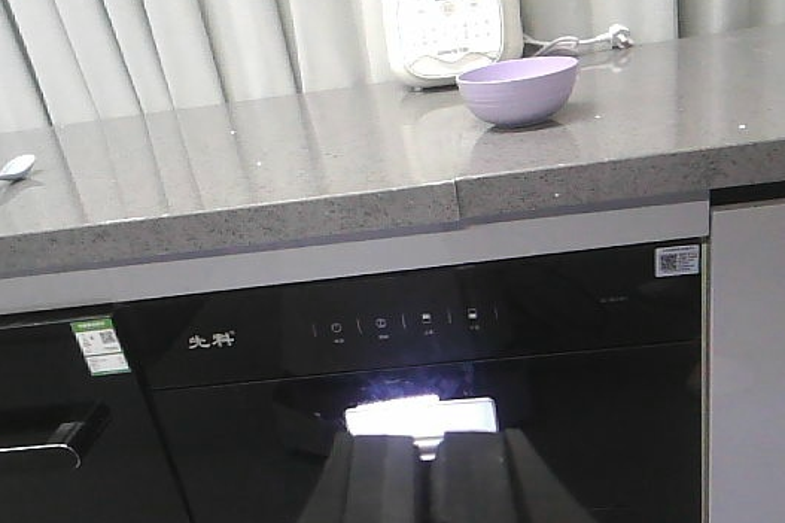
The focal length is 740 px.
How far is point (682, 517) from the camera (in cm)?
82.6
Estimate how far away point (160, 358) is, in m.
0.80
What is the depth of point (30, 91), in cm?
135.8
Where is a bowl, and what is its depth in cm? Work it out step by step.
Location: (511, 93)
Edges: (464, 99), (572, 86)
Span in the image = √((572 − 464)² + (99 − 86)²) = 109 px
Real span ≈ 11.5 cm
Distance = focal length × real span / span in the image = 740 × 11.5 / 109 = 78.1 cm
